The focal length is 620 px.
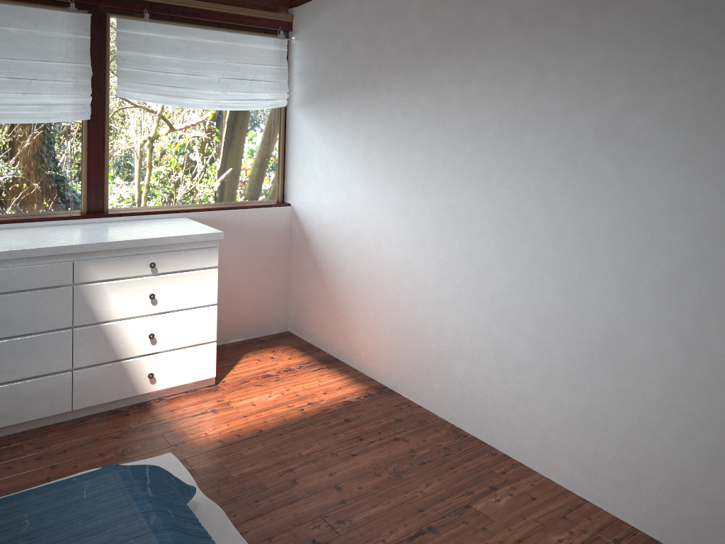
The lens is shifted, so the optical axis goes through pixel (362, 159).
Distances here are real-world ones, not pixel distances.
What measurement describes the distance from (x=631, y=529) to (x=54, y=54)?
3.57m

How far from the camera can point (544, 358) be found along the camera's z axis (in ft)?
8.87

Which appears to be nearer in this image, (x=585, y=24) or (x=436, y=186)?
(x=585, y=24)

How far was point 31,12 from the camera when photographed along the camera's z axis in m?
3.36

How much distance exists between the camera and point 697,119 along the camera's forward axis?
2.18m

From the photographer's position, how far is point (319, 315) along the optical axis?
4124mm

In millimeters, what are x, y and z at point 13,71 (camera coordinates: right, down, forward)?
(-1878, -477, 3327)

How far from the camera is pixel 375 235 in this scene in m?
3.64

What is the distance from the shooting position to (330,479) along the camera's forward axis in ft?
8.62

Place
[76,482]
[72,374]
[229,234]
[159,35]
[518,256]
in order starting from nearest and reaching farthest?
[76,482] → [518,256] → [72,374] → [159,35] → [229,234]

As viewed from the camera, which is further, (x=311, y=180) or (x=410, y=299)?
(x=311, y=180)

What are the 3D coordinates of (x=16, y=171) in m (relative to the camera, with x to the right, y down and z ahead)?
(-1.93, 0.07, 3.44)

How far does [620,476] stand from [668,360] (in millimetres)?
538

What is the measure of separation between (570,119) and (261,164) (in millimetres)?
2388

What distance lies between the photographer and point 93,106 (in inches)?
144

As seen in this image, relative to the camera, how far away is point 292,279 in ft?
14.5

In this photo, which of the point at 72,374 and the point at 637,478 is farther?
the point at 72,374

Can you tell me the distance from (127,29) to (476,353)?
2681mm

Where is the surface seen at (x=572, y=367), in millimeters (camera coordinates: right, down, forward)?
(881, 873, 2592)

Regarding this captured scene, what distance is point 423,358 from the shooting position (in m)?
3.32

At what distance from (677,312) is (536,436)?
915mm

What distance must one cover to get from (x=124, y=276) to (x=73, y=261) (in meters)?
0.26

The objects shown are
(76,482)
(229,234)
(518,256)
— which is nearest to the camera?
(76,482)
